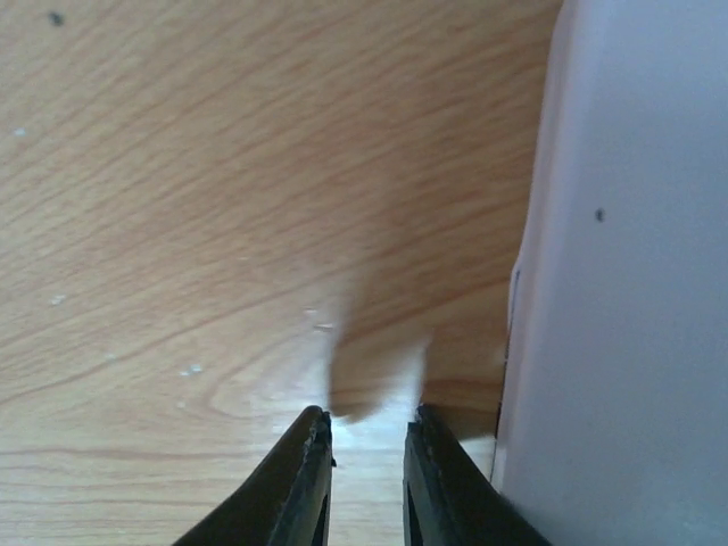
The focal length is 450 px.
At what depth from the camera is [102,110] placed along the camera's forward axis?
0.086m

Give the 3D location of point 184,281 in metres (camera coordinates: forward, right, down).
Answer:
(0.097, -0.039, 0.002)

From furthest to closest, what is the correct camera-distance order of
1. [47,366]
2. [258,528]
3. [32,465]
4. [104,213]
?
[32,465], [47,366], [104,213], [258,528]

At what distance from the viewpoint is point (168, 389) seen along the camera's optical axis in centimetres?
11.1

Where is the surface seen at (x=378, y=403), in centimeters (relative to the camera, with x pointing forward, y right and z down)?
(9.7, 0.3, 2.9)

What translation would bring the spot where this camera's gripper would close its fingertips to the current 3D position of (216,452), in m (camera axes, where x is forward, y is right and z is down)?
(0.020, -0.040, 0.015)

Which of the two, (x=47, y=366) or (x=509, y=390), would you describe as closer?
(x=509, y=390)

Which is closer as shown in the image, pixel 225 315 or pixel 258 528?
pixel 258 528

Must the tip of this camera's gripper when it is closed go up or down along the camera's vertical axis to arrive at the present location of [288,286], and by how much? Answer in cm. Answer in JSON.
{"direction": "up", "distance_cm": 3.0}

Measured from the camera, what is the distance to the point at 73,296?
0.107m

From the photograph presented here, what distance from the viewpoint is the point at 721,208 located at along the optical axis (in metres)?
0.057

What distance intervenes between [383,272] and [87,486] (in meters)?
0.124

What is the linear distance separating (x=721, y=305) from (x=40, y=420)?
165 mm

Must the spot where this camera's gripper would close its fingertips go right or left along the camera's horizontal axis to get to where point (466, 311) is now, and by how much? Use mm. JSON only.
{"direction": "right", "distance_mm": 18}

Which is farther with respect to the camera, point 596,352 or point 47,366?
point 47,366

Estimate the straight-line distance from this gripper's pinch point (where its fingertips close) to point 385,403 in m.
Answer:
0.005

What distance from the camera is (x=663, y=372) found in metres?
0.067

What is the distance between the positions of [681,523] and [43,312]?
143 millimetres

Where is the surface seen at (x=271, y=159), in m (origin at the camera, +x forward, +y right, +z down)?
(0.081, -0.017, -0.020)

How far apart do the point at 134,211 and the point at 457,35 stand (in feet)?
0.235

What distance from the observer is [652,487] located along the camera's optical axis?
0.073 metres

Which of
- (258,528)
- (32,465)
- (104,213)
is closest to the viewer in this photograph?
(258,528)

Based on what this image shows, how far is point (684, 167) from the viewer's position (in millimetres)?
57

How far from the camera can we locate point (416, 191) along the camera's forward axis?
0.077 metres

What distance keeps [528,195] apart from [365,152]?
28mm

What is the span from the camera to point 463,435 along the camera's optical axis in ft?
0.310

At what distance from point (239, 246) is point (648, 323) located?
73mm
